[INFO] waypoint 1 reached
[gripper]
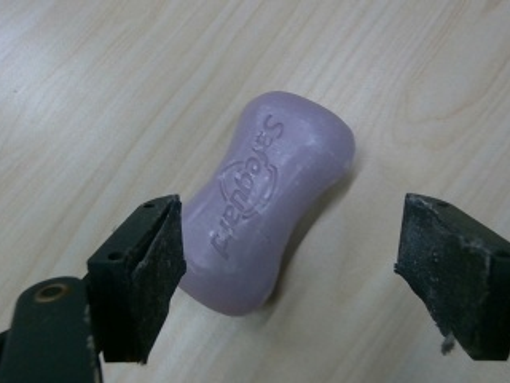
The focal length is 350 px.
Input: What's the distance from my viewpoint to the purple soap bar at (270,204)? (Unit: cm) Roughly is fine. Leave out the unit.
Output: 13
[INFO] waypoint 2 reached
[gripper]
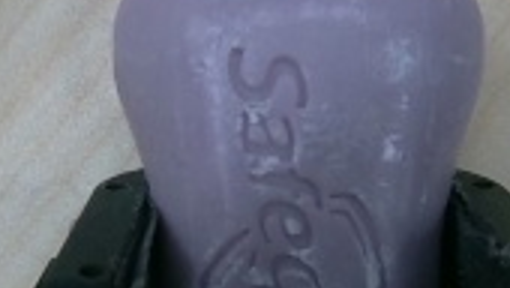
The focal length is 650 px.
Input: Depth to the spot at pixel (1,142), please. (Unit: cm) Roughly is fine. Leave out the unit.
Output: 11
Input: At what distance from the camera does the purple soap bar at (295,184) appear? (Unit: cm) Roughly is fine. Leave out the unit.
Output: 8
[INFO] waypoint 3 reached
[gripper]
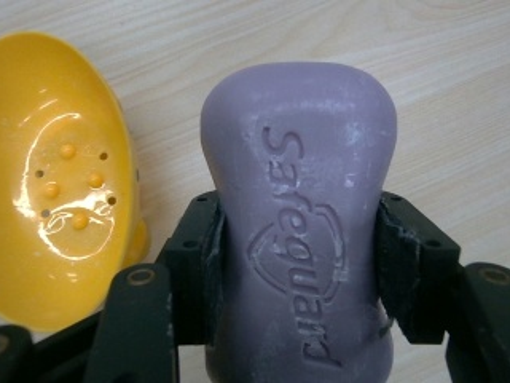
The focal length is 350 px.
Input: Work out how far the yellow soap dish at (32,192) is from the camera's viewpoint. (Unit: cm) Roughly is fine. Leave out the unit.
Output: 17
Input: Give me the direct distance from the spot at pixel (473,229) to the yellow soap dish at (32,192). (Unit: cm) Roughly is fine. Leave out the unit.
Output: 24
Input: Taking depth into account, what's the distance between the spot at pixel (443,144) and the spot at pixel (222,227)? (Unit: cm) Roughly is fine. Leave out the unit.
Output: 18
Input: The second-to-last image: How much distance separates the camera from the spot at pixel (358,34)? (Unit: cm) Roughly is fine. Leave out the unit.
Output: 8
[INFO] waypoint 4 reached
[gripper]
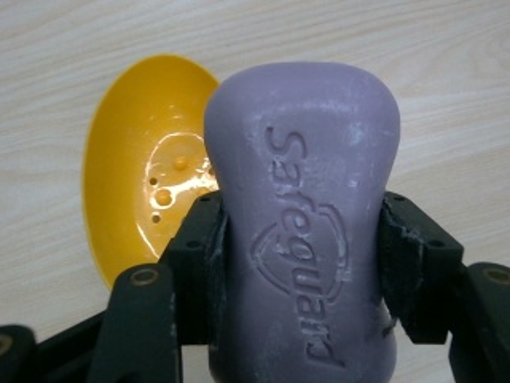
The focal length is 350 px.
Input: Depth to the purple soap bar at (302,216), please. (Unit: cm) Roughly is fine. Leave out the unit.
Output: 8
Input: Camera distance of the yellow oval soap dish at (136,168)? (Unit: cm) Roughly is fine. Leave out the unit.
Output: 18
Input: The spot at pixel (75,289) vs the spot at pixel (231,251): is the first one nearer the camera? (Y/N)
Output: N
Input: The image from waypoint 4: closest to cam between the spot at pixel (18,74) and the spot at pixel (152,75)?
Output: spot at pixel (152,75)
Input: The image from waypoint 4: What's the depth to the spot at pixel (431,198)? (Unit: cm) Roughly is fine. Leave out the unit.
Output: 21
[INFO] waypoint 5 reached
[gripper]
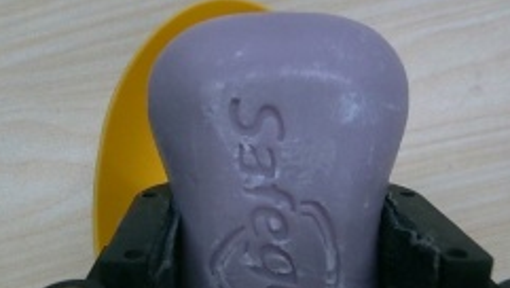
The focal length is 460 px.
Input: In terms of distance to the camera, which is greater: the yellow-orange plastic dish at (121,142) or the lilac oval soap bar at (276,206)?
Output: yellow-orange plastic dish
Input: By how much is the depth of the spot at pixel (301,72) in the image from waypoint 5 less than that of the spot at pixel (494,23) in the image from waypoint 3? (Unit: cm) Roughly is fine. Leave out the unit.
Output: 15
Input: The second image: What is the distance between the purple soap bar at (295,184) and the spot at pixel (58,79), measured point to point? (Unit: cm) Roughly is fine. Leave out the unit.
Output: 5
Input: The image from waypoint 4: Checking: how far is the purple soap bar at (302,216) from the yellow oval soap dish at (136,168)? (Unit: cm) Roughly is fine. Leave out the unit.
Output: 13
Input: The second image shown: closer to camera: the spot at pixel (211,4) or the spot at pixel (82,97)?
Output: spot at pixel (211,4)
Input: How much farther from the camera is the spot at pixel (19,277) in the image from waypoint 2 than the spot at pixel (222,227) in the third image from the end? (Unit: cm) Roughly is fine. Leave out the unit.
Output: 2
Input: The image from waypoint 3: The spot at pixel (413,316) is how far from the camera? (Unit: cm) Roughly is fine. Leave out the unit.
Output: 7
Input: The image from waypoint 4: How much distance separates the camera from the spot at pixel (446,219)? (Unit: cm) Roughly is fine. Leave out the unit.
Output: 21
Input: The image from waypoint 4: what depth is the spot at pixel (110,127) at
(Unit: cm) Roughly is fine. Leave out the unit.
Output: 17
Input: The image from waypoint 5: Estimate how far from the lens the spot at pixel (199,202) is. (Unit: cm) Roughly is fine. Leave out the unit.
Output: 8
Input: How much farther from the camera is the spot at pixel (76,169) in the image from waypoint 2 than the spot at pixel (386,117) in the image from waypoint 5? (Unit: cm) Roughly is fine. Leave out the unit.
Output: 3
